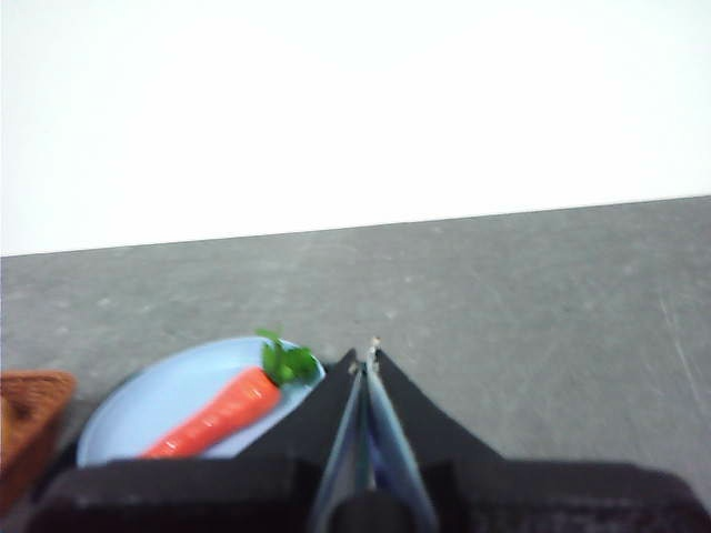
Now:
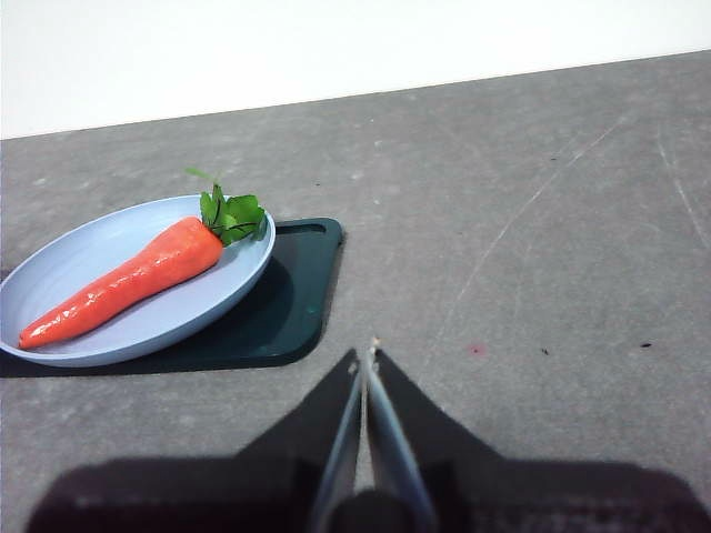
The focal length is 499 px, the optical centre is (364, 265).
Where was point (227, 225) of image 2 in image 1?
[284, 377]
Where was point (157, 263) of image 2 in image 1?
[226, 414]
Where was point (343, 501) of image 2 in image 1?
on the gripper
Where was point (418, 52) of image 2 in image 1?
[442, 191]
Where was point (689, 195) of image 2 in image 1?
[688, 358]
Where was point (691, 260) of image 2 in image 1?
[690, 429]
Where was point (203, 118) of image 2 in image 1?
[249, 240]
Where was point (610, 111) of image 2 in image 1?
[616, 259]
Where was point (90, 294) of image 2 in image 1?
[171, 443]
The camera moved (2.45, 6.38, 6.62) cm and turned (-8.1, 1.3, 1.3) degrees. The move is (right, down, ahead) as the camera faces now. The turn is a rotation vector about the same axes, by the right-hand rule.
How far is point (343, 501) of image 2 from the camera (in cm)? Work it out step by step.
In image 1: it moves with the camera, so can't triangulate
Depth: about 9.6 cm
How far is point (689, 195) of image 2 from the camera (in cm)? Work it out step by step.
In image 1: (688, 358)
Lens distortion: small
Without the rotation = (688, 358) rotated by (8.1, -1.3, -1.3) degrees = (669, 279)
Parallax in y = 279 - 195 = 84 px
Pixels from centre = 279 - 265 = 14 px
Depth = (focal length * move down - pixels from centre * move ahead) / parallax = (499 * 6.38 - 14 * 6.62) / 84 = (3183.62 - 92.68) / 84 = 3090.94 / 84 = 36.8 cm
